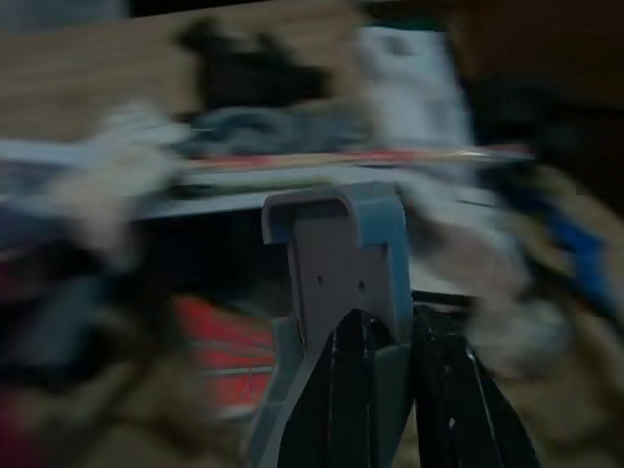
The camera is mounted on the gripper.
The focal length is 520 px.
Q: How far off is point x=397, y=231 from whoever took this picture?
[A] 19 centimeters
[B] 10 centimeters
A: [B]
Q: Point x=367, y=95 and point x=558, y=340: which of them is farther from the lens?
[A] point x=558, y=340
[B] point x=367, y=95
A: [B]
Q: the depth at point x=330, y=433?
[A] 7 centimeters
[B] 4 centimeters
A: [A]
